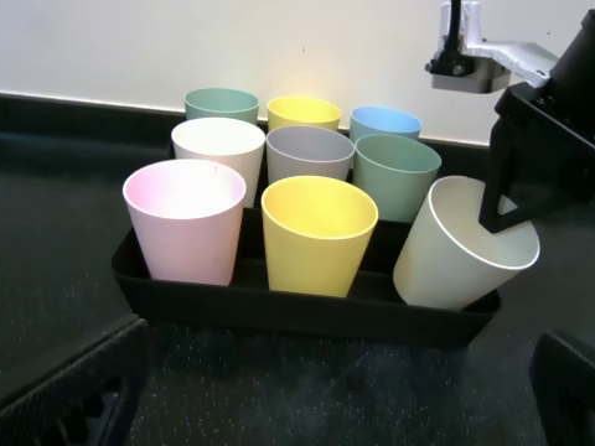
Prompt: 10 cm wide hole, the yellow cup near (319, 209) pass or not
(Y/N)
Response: Y.

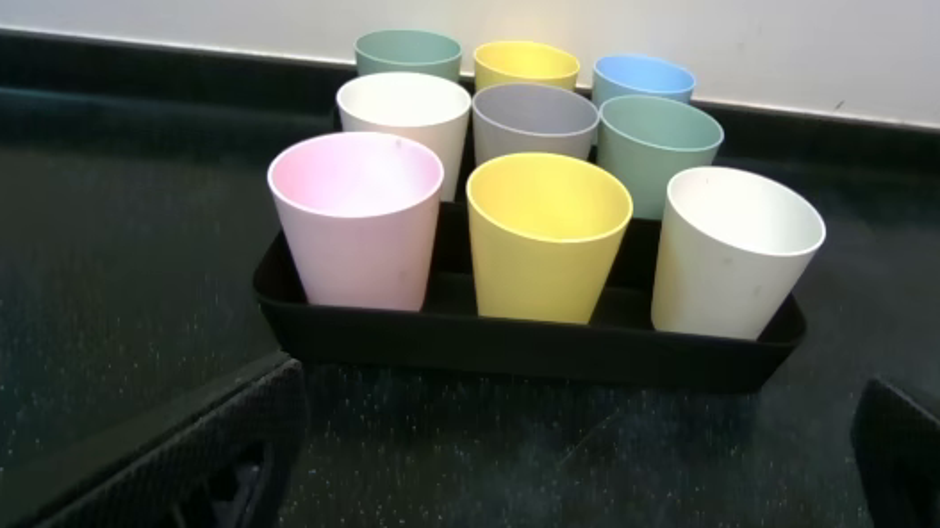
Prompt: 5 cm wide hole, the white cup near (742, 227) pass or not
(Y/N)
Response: N.

